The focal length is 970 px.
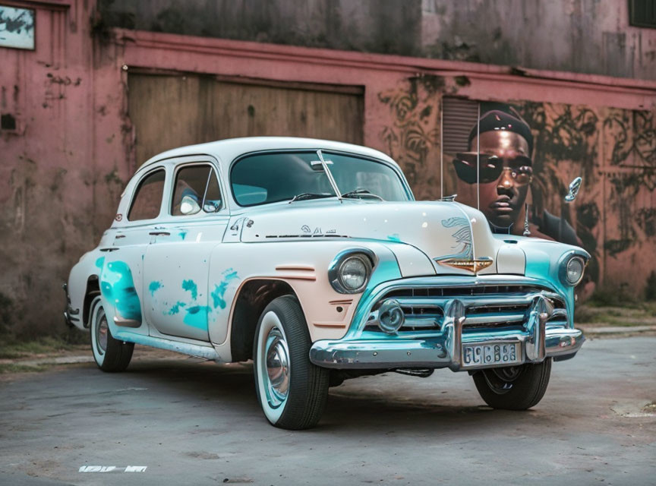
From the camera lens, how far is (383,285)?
17.1 feet

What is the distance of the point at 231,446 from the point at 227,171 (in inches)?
84.0

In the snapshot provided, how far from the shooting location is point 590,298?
1460 cm

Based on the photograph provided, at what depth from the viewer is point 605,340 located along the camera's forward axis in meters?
11.2

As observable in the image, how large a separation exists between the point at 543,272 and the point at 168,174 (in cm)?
311

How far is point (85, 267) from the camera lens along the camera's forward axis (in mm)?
8477

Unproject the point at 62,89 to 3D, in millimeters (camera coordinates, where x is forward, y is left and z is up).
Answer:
(10969, 2994, 1726)

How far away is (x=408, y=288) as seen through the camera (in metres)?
5.24

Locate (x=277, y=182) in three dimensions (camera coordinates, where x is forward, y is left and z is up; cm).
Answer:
(651, 34, 40)

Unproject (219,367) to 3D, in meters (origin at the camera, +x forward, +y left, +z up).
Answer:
(9.12, 1.02, -1.17)

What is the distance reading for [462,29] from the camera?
44.9 feet

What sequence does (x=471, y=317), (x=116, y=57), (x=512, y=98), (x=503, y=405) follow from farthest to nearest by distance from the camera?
(x=512, y=98) > (x=116, y=57) > (x=503, y=405) > (x=471, y=317)

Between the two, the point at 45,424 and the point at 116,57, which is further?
the point at 116,57

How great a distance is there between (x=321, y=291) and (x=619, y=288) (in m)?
10.6

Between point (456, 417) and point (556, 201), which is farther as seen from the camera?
point (556, 201)

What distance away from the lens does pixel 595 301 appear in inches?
574

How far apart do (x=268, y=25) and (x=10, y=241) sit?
13.5 ft

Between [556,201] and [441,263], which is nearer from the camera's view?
[441,263]

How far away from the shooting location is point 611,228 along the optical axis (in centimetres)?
1492

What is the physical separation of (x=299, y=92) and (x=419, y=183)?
2.10 m

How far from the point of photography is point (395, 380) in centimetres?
795

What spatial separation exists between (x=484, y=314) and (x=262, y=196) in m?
1.79

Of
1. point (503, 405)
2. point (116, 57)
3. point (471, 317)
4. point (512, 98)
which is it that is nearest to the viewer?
point (471, 317)
